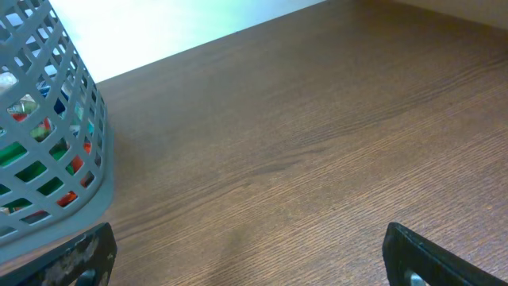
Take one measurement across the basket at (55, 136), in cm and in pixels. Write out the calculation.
Real size ≈ 25.9 cm
Opposite edges: (56, 16), (56, 238)
Size in the image = 238 − 16 = 222 px
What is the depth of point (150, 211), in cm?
28.3
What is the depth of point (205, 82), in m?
0.46
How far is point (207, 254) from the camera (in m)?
0.24
